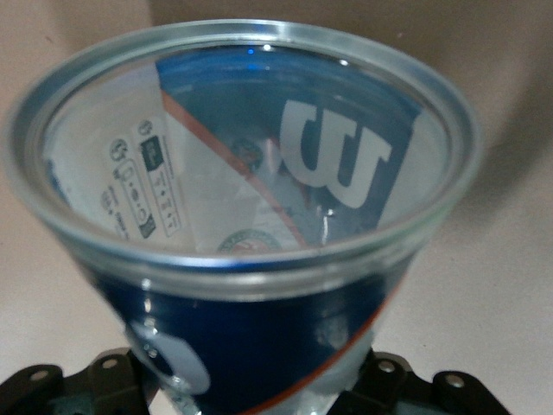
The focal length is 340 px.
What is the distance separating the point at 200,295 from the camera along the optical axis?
12.4 cm

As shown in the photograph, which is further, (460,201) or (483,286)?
(483,286)

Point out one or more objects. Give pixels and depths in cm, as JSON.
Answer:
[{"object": "blue label", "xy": [259, 199], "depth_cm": 13.6}]

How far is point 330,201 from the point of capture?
0.426ft

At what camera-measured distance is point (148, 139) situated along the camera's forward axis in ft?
0.379

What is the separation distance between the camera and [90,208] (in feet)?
0.367

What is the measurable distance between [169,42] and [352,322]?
0.113 m

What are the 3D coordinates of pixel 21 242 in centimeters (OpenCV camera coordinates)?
(-13.1, 1.6, 16.9)

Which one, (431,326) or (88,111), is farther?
(431,326)

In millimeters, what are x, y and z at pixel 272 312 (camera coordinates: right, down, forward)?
(-2, 28, 92)

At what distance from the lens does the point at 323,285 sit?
9.9 centimetres

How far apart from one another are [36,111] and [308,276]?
95mm

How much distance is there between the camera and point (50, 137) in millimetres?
99

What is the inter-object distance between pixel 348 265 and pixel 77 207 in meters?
0.092

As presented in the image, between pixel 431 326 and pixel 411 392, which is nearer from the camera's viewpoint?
pixel 411 392

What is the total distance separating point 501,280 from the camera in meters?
0.143

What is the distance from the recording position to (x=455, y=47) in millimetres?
82

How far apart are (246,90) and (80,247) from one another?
2.94 inches
